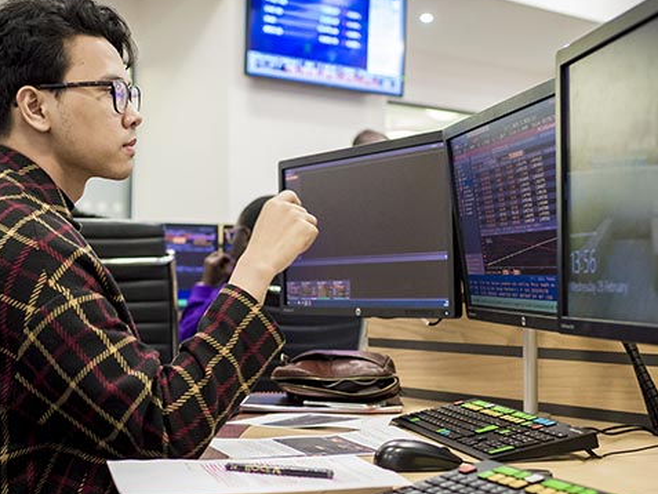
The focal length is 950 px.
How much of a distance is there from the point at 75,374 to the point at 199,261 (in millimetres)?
3247

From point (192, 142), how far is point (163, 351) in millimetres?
2714

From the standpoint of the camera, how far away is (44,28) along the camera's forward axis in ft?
4.65

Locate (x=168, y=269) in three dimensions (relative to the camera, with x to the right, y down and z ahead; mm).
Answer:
(-461, 65, 2749)

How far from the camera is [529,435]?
1208 millimetres

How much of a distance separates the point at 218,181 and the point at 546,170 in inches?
153

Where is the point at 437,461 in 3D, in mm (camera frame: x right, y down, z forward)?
(125, 246, 1097)

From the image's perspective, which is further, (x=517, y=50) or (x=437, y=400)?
(x=517, y=50)

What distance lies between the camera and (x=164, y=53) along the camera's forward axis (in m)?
5.53

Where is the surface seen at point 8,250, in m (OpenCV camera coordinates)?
(-0.39, 0.00, 1.17)

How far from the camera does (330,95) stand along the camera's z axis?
538cm

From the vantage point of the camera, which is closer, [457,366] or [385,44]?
[457,366]

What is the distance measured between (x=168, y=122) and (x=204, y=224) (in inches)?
52.5

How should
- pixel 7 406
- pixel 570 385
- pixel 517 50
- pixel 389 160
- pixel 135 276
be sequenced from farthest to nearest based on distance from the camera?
pixel 517 50 → pixel 135 276 → pixel 389 160 → pixel 570 385 → pixel 7 406

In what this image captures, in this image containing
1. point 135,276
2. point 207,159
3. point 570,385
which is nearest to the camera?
point 570,385

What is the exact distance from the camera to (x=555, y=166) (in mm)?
1272

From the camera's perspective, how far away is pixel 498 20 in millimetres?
6246

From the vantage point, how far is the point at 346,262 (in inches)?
75.2

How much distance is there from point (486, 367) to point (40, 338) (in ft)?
2.93

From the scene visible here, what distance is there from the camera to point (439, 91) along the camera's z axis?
23.6 ft

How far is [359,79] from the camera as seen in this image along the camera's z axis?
17.6 feet

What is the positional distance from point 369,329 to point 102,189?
3.91 meters

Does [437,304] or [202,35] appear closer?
[437,304]
